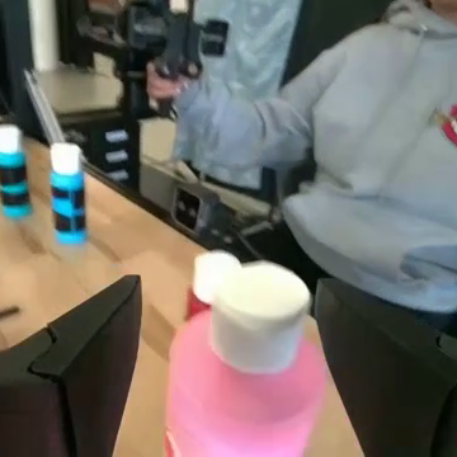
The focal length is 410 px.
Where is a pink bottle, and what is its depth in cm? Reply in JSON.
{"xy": [240, 419], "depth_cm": 11.1}
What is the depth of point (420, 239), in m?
0.600
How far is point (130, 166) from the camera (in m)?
0.882
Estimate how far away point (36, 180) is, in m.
0.569
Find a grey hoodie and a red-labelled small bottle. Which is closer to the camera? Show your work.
Grey hoodie: at (418, 107), depth ~ 58.7 cm
Red-labelled small bottle: at (215, 264), depth ~ 24.4 cm
Depths: 24.4 < 58.7
Answer: red-labelled small bottle
